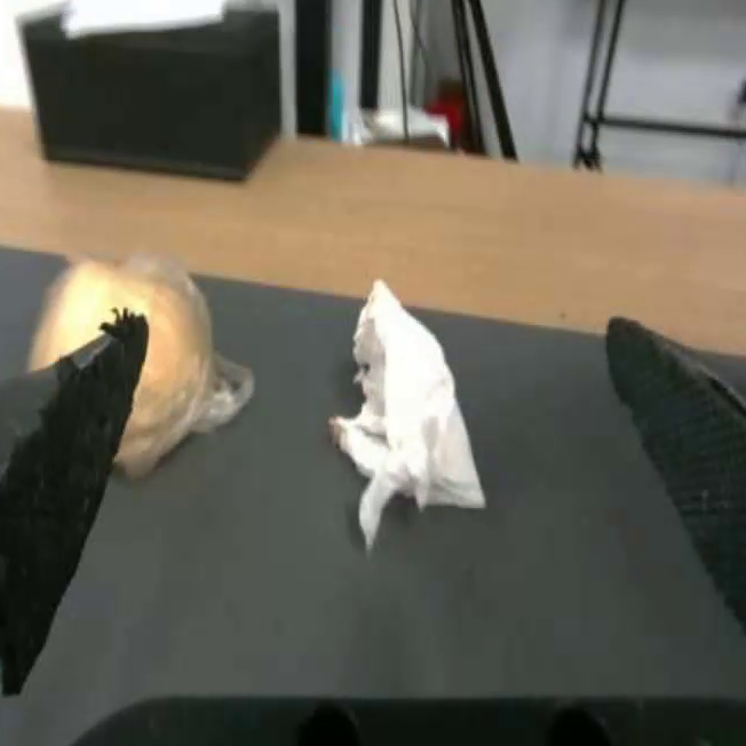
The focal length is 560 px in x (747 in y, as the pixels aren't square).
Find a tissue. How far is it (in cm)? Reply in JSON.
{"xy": [409, 414], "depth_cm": 24.2}
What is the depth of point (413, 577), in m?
0.215
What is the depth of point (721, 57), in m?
2.671
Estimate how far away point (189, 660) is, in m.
0.190
